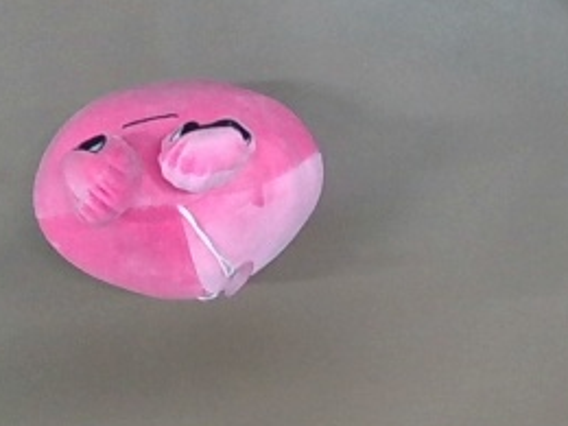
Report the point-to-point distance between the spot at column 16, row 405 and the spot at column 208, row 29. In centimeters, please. 33.6 cm
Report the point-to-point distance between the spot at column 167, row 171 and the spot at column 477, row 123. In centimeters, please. 26.9 cm
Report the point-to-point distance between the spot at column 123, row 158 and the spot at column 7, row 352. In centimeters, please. 28.6 cm
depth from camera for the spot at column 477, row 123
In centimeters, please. 62.4 cm
